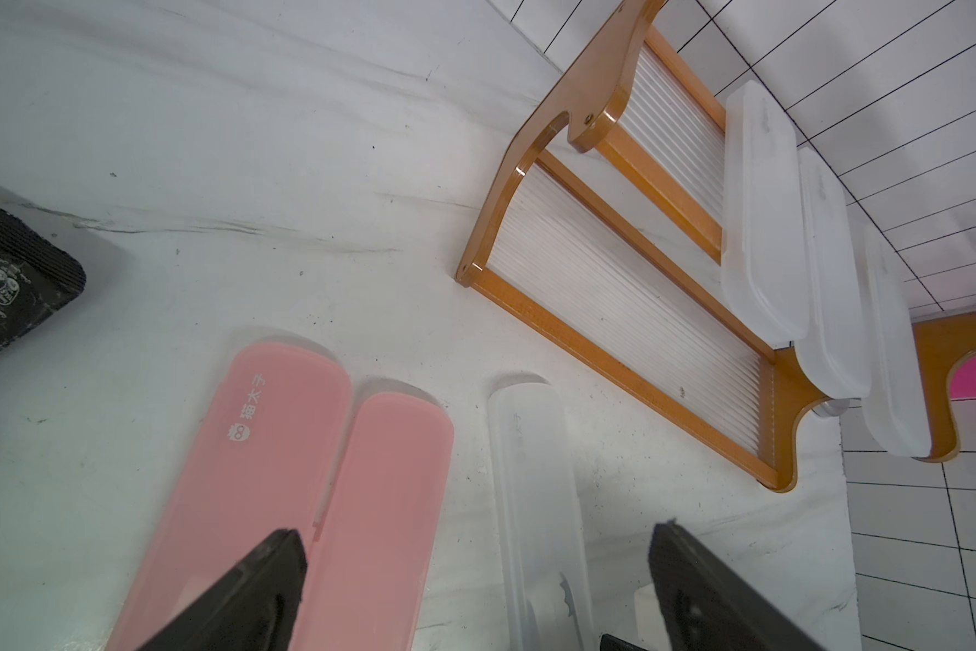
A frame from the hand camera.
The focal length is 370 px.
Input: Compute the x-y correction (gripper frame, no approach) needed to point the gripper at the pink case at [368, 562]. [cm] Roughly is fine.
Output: Shift 6 cm left and 15 cm down.
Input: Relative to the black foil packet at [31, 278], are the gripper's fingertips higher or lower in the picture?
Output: The gripper's fingertips are lower in the picture.
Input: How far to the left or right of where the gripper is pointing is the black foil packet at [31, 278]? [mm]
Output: Close to 213 mm left.
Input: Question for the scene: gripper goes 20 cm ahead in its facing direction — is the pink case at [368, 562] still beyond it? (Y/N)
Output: N
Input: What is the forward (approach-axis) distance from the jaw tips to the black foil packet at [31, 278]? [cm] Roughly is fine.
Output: Estimated 11 cm.
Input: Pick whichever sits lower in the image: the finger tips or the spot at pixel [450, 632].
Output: The spot at pixel [450, 632] is lower in the image.
